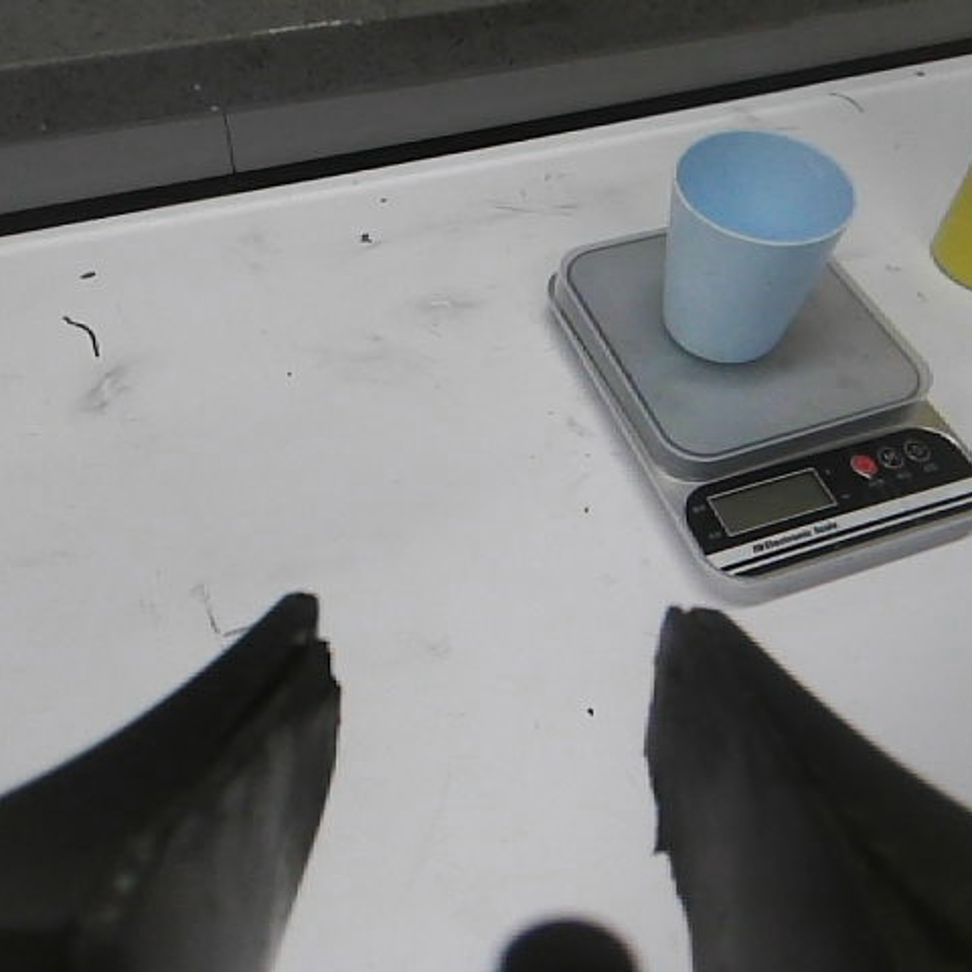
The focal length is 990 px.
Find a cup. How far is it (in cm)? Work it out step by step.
Location: (762, 203)
Edge pixels: (743, 360), (771, 131)
Size in the image = √((771 - 743)² + (360 - 131)²) = 231 px
Real size ≈ 10.0 cm
Depth = focal length · real size / size in the image = 990 · 10.0 / 231 = 42.9 cm
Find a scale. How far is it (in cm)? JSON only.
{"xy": [802, 464], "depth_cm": 44.7}
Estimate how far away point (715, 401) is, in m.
0.448
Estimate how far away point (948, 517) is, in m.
0.439
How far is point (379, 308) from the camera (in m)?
0.526
